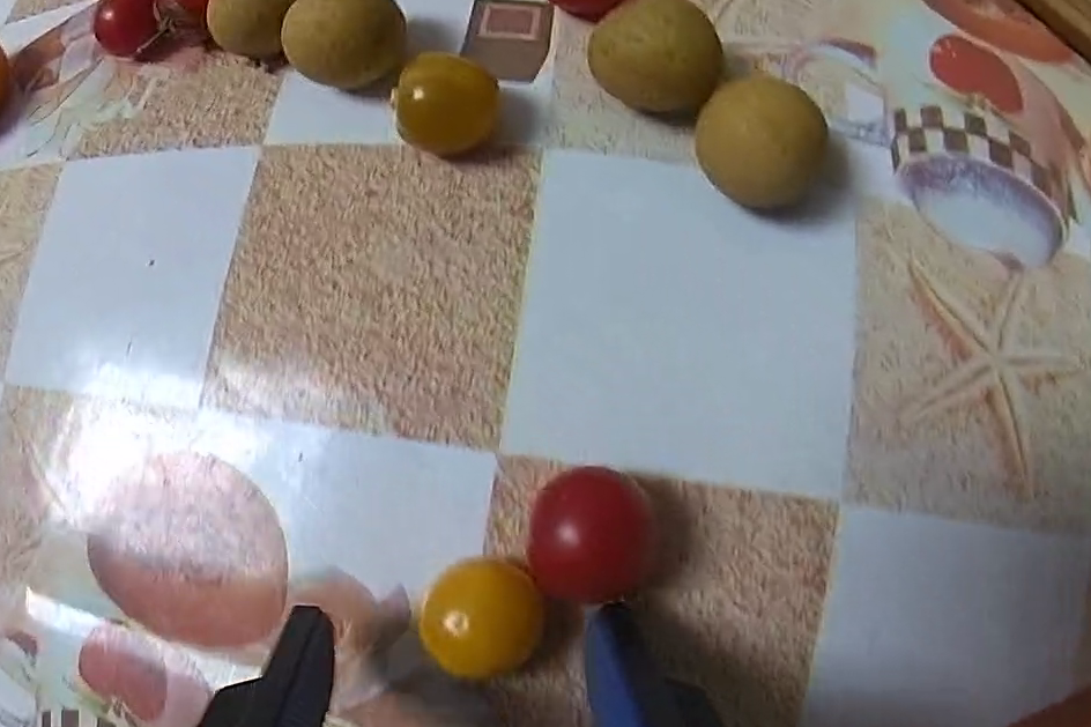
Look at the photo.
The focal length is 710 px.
### Reading the scene right to left like a line of text, which comes first, the yellow-green fruit at (759,140) or the yellow tomato at (483,609)? Format: JSON
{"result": "the yellow-green fruit"}

### Should the camera pan right to bring the yellow-green fruit at (759,140) to the centre of the shot? Format: JSON
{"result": "yes"}

### Sweeping a ruler's edge bottom-to-top across the picture, which object does it meet first, the yellow-green fruit at (759,140) or the red cherry tomato at (592,516)? Format: JSON
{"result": "the red cherry tomato"}

